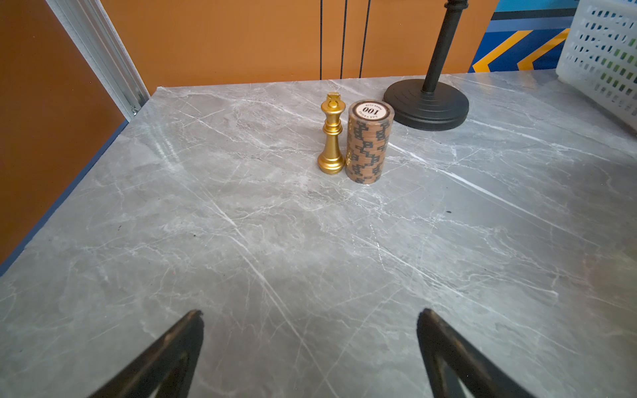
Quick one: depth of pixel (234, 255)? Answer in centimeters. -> approx. 19.0 cm
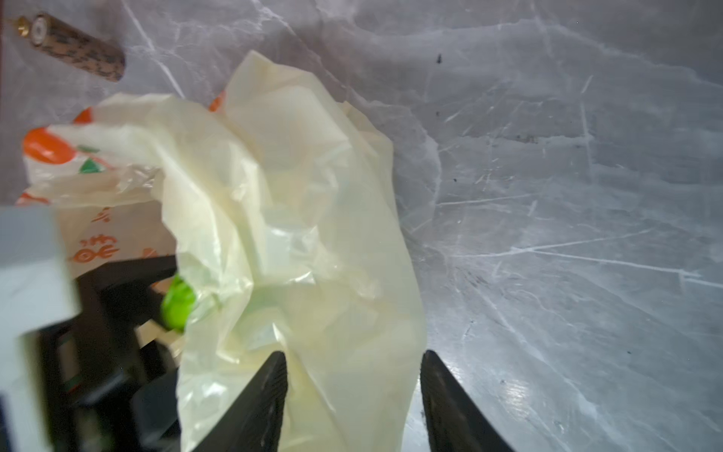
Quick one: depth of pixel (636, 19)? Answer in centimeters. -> approx. 16.3 cm
